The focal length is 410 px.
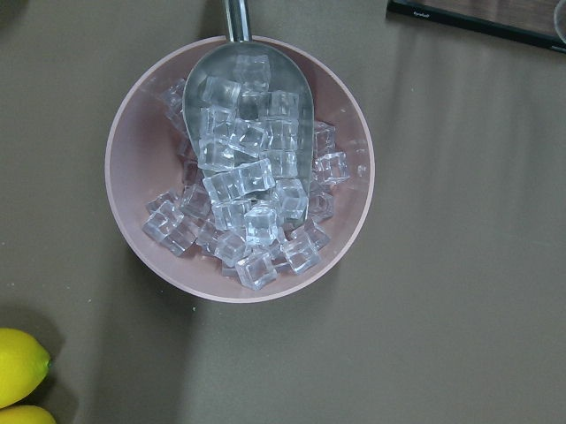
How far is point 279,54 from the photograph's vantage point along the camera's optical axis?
302 millimetres

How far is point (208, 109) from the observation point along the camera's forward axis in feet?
1.033

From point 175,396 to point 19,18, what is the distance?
0.393 m

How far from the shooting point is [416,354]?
402 millimetres

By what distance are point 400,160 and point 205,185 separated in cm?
19.9

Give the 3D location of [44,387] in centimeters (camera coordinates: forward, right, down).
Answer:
(38.5, -22.6, 16.7)

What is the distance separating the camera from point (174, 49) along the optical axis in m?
0.398

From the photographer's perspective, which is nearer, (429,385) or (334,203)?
(334,203)

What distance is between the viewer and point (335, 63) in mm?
404

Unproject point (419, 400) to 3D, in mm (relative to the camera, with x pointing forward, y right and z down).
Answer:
(401, 133, 187)

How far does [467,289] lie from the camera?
0.406 m

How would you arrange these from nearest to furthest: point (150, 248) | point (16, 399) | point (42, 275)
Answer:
point (150, 248), point (16, 399), point (42, 275)

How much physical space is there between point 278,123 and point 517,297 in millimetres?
299

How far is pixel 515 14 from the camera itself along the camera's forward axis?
1.353 feet

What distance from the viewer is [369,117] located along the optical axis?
0.404 metres

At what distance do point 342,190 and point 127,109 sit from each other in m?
0.184

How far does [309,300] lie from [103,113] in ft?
0.881

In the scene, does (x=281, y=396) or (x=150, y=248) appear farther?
(x=281, y=396)

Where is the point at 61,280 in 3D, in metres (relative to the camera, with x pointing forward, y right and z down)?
(0.388, -0.211, 0.066)

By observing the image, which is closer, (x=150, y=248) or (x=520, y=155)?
(x=150, y=248)

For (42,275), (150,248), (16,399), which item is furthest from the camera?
(42,275)

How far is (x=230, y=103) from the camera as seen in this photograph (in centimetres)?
31.3

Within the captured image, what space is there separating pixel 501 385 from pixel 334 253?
24.3 cm
